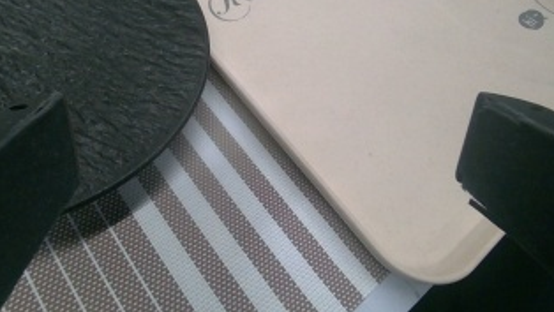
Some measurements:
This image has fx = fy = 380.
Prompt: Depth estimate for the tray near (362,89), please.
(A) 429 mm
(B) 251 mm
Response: B

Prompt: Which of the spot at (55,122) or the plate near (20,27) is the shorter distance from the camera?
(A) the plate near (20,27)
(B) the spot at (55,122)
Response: B

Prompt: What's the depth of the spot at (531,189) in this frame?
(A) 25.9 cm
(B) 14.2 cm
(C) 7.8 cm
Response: C

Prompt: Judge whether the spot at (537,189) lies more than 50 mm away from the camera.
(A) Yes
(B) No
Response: A

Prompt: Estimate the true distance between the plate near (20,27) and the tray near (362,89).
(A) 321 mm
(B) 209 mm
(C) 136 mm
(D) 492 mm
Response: B

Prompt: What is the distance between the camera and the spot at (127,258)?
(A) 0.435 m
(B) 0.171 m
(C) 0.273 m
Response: B

